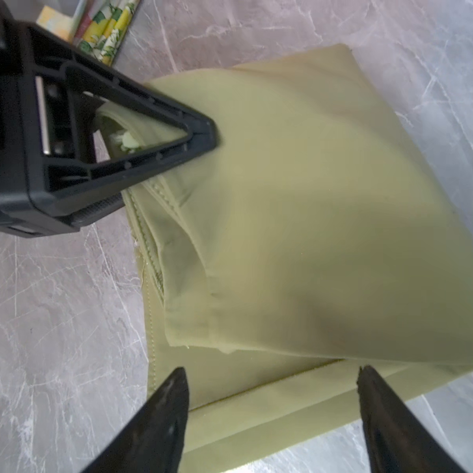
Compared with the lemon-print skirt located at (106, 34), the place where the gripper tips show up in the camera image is lower.
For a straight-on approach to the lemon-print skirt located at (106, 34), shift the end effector 0.18 m to the left and 0.13 m up.
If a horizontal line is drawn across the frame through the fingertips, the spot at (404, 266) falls above it.
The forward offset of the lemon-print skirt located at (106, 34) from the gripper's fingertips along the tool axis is 0.28 m.
